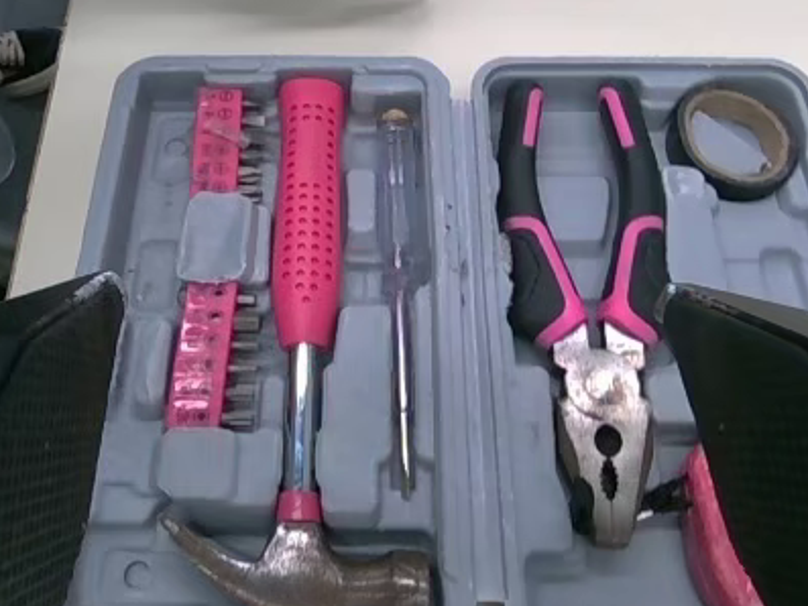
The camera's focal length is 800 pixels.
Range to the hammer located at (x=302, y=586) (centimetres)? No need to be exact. About 20cm.
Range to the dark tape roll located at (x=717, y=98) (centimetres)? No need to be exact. About 27cm.
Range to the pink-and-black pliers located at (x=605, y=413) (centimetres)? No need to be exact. About 22cm.
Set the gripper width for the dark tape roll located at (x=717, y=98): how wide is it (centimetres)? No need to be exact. About 4cm.
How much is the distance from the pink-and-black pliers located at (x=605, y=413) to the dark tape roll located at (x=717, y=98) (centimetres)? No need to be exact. About 13cm.
